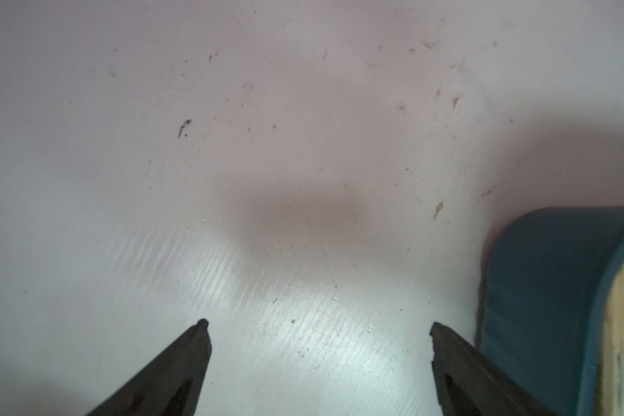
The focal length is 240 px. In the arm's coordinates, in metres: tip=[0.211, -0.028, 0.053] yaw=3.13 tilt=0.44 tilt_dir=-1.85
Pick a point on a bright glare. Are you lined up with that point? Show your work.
Bright glare: at (289, 310)
Where the gripper would land: (306, 293)
Offset right in the image ≈ -0.011 m
Offset up in the image ≈ -0.009 m
Image right, in the arm's axes = (cos(yaw), sin(yaw)) = (cos(3.13), sin(3.13)) = (-1.000, 0.012)
Image up, in the arm's axes = (-sin(yaw), cos(yaw)) = (-0.012, -1.000)
Move = offset right · image right + offset up · image up = -0.011 · (-1.000, 0.012) + (-0.009) · (-0.012, -1.000) = (0.011, 0.009) m
Goal = tip + move = (0.211, -0.028) + (0.011, 0.009) = (0.222, -0.019) m
Distance to move = √(0.011² + 0.009²) = 0.014 m
Lined up (within 0.02 m)? 0.014 < 0.02, so yes
